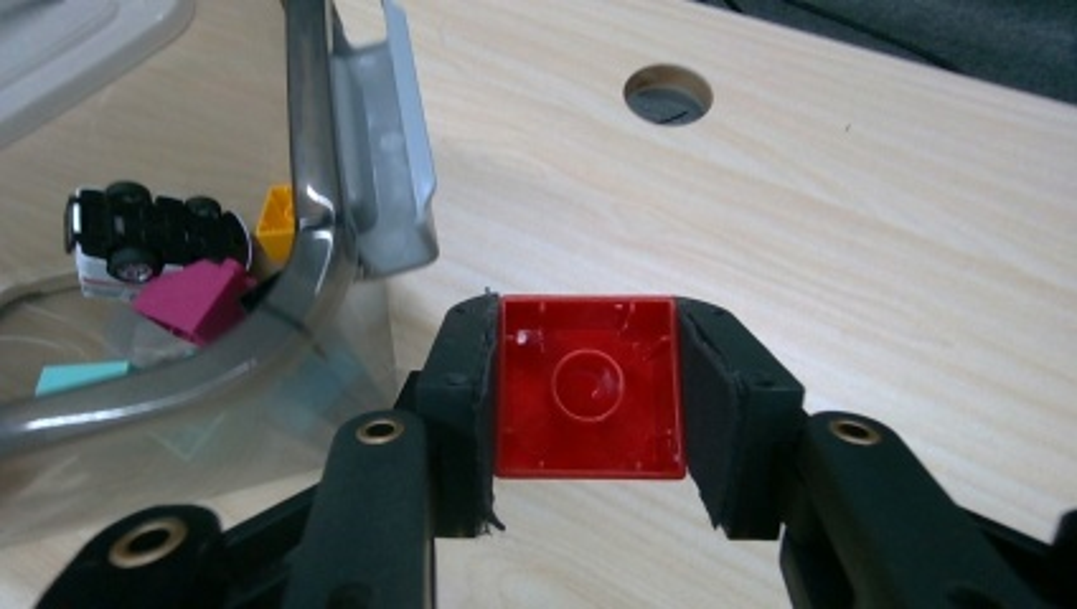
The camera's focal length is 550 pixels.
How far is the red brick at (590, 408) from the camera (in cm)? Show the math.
Physical size: about 3.0 cm
Edge pixels: (590, 298), (590, 478)
Apparent size = 478 - 298 = 180 px
Depth = focal length * physical size / apparent size = 550 * 3.0 / 180 = 9.2 cm
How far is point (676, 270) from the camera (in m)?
0.258
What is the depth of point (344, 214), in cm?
12.0
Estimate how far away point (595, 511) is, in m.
0.211
